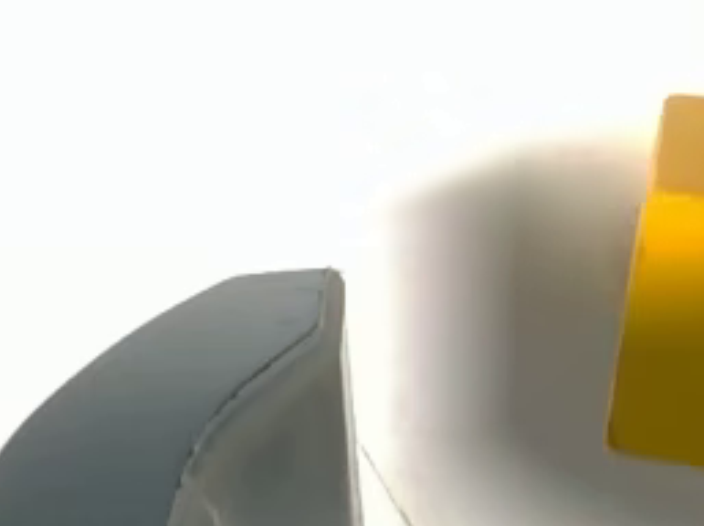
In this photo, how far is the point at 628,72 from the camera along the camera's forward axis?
0.555 ft

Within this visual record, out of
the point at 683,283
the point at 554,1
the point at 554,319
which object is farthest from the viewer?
the point at 554,319

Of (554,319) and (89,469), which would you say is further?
(554,319)

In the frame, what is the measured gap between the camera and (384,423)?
212 mm

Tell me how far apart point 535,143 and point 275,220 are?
0.050 m

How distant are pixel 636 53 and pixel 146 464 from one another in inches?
4.40

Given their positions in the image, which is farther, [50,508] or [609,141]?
[609,141]

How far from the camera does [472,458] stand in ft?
0.687

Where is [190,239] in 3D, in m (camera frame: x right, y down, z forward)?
(-0.031, -0.004, 0.207)

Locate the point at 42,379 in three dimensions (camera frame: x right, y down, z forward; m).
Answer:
(-0.069, 0.026, 0.235)

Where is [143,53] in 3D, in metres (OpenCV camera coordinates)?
(-0.037, -0.036, 0.192)

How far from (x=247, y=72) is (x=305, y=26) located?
0.014m

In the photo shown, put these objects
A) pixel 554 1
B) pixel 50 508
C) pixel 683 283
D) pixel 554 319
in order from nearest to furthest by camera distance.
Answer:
1. pixel 50 508
2. pixel 683 283
3. pixel 554 1
4. pixel 554 319

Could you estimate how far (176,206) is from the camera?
204 millimetres

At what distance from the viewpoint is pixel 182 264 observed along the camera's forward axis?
21.0 centimetres

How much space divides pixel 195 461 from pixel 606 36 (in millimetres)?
109

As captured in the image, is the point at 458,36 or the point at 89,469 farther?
the point at 458,36

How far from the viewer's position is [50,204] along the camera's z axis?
0.213 meters

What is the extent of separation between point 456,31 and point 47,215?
91 mm

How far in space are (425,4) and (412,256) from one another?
44mm

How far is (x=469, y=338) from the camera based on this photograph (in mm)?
198

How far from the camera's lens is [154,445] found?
0.289 feet

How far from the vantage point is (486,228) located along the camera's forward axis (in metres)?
0.187
